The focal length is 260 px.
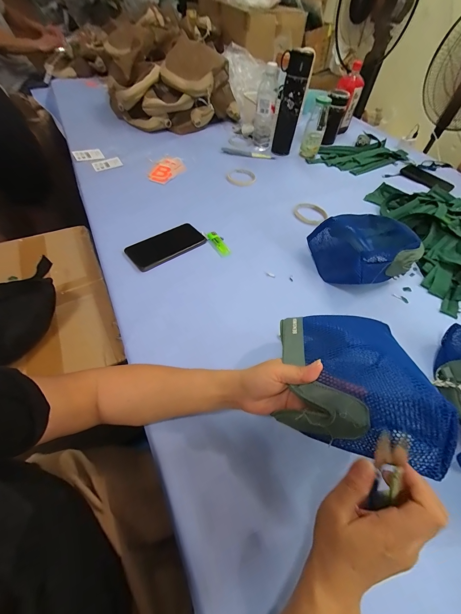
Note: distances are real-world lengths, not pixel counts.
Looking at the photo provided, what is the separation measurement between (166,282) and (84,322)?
17.1 cm

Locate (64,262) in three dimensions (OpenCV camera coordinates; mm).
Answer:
(-364, -98, 561)

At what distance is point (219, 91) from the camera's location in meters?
0.893

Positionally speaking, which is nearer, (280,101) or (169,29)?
(280,101)

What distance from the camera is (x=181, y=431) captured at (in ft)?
1.134

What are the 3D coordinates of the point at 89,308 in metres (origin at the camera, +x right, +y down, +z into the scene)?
(-0.280, 0.003, 0.507)

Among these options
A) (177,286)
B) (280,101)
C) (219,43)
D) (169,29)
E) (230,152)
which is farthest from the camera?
(219,43)

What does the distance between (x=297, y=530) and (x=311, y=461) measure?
71 mm

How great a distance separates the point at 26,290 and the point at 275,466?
0.484 metres

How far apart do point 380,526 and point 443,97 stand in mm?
1513

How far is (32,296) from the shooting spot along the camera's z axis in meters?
0.440

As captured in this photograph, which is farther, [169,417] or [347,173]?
[347,173]

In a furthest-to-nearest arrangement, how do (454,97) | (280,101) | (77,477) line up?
(454,97) > (280,101) > (77,477)

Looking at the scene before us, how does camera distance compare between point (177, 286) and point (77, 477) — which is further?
point (177, 286)

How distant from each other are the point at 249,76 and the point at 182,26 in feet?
1.934

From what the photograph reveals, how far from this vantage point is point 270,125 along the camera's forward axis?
0.858m

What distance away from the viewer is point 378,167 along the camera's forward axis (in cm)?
89.4

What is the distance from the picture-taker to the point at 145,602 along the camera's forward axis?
0.339 m

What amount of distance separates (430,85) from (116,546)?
5.367 ft

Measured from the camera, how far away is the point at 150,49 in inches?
42.17

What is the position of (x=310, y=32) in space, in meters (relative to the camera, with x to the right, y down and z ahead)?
(0.465, -1.598, 1.488)

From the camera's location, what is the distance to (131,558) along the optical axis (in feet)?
1.157

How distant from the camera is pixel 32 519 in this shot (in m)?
0.223
